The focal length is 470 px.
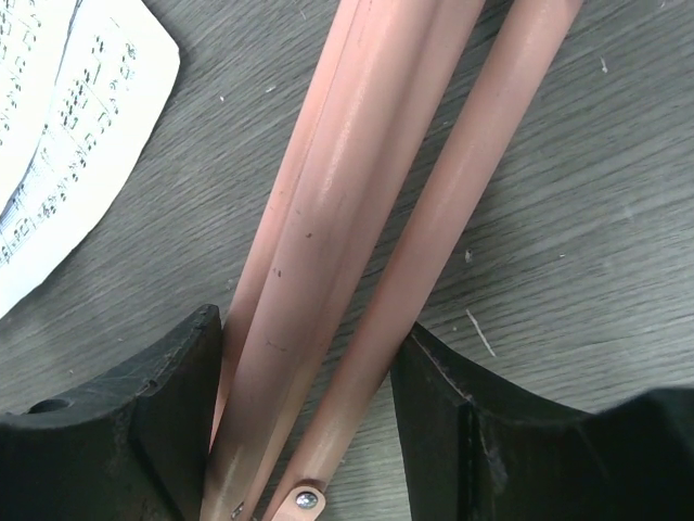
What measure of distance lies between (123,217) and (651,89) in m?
0.197

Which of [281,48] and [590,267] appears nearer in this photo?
[590,267]

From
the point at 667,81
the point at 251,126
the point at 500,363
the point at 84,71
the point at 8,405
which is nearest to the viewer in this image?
the point at 667,81

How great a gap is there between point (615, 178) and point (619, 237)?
1.6 cm

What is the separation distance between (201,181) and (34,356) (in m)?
0.153

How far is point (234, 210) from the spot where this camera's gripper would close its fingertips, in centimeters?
5.9

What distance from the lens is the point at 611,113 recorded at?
0.426 feet

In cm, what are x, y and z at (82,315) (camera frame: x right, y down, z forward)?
(-13.1, 2.7, 22.3)

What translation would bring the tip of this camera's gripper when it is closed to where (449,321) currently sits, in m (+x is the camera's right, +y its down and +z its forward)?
(0.046, 0.000, 0.005)

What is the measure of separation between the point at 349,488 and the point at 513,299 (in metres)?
0.095

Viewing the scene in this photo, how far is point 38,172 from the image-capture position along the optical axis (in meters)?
0.221

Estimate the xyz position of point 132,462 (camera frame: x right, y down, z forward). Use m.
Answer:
(-0.033, 0.031, 0.070)

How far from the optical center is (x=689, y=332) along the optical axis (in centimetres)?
13.0

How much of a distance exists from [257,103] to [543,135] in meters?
0.097

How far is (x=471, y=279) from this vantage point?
5.89 inches

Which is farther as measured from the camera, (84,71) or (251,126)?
(84,71)

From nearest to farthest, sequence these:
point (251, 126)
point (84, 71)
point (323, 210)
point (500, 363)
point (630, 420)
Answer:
1. point (630, 420)
2. point (323, 210)
3. point (500, 363)
4. point (251, 126)
5. point (84, 71)

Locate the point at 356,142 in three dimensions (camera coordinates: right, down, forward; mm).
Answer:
(2, -24, 95)

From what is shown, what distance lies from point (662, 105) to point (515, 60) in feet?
0.153

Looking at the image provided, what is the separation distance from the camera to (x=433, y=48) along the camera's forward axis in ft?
0.320

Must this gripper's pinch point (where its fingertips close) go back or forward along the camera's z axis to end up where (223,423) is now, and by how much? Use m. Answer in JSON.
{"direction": "back", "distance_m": 0.024}

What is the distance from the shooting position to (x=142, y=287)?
8.06 inches

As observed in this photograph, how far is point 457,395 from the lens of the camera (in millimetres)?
83

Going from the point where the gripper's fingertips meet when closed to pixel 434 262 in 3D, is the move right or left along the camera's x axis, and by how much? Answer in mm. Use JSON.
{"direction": "right", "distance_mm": 35}

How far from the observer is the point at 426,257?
0.122 meters

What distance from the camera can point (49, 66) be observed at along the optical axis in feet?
0.681
